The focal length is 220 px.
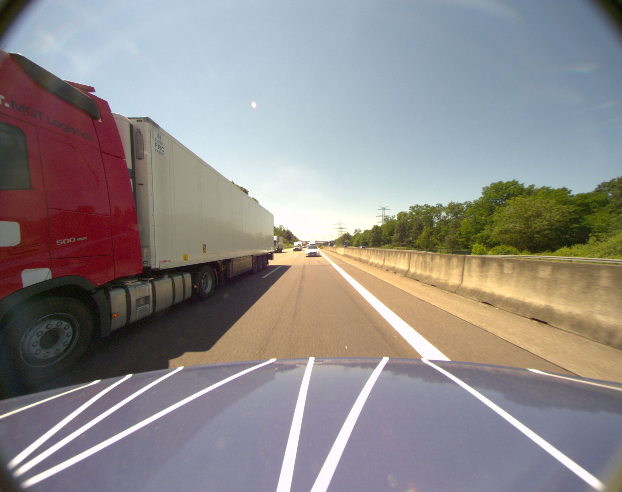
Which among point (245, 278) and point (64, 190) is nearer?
point (64, 190)

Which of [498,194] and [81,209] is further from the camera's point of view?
[498,194]

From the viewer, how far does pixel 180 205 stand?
5.16m

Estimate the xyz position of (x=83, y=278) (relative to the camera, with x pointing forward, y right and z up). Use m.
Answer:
(2.99, -3.13, -0.40)

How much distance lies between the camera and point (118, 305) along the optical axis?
11.6 feet

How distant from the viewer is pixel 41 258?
2541 mm

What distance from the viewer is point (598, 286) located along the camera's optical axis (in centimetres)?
336

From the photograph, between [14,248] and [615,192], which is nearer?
[14,248]

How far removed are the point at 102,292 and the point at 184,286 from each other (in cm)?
211

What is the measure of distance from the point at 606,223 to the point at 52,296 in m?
94.4

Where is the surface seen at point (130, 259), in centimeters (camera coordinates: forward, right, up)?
(380, -316, -19)

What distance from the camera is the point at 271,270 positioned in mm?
14357

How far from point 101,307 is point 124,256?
0.84 metres

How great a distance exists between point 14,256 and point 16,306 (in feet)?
1.75

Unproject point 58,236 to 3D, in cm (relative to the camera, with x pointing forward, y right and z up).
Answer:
(272, -316, 15)

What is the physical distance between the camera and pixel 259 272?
1303 cm

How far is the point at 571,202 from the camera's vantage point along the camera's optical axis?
191ft

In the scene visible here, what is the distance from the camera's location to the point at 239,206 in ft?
30.9

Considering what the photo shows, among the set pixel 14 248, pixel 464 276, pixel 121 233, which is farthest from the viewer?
pixel 464 276

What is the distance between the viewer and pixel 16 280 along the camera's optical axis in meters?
2.34

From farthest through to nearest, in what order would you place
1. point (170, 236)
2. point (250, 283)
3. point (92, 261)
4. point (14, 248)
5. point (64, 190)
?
point (250, 283) > point (170, 236) > point (92, 261) > point (64, 190) > point (14, 248)

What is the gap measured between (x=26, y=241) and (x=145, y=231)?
188 centimetres

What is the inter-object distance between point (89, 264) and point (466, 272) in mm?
8222
